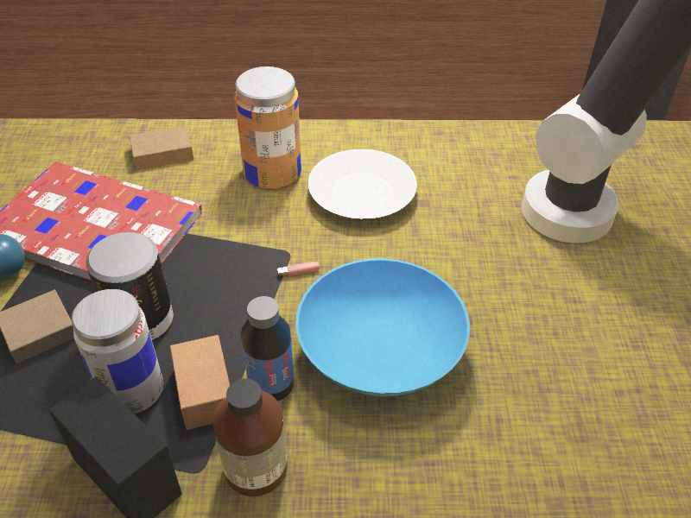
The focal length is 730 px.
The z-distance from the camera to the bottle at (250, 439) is 631 millimeters.
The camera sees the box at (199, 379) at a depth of 740 millimeters.
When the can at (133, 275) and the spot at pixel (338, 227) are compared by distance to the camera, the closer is the can at (133, 275).
